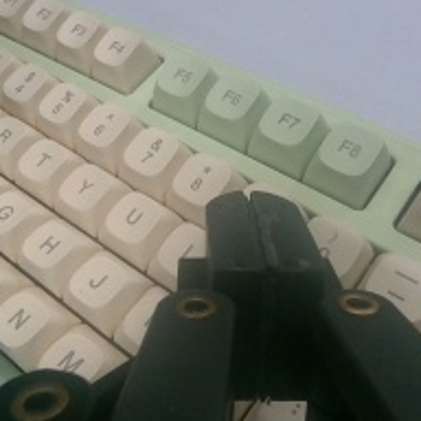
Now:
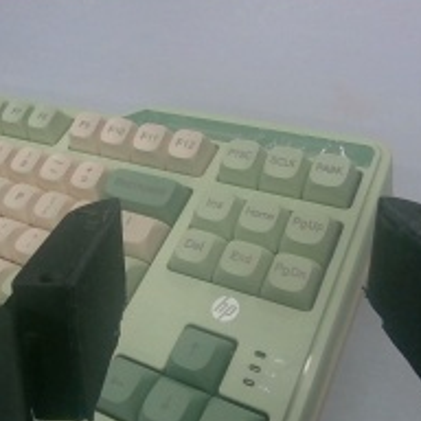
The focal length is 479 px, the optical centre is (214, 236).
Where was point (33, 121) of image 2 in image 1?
[331, 155]
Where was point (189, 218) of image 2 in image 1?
out of view
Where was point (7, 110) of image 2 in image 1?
[271, 115]
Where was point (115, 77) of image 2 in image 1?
[378, 51]
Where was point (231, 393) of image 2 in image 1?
out of view
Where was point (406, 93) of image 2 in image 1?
out of view
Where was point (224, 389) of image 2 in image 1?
out of view
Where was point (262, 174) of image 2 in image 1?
out of view
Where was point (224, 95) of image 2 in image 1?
out of view
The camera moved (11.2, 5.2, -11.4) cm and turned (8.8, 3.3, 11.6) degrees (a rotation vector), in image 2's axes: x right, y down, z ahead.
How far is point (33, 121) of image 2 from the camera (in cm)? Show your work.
Match in image 1: (331, 155)
Lens distortion: small
Corrected for the turn = (331, 155) rotated by (-8.8, -3.3, -11.6) degrees = (290, 211)
Parallax in x = 290 - 33 = 257 px
Pixels from centre = 290 - 214 = 76 px
Depth = (focal length * move right - pixels from centre * move ahead) / parallax = (479 * 11.2 - 76 * (-11.4)) / 257 = (5364.8 - (-866.4)) / 257 = 6231.2 / 257 = 24.2 cm
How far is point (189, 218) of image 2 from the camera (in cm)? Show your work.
Match in image 1: out of view, so can't triangulate
Estimated depth: about 19.5 cm
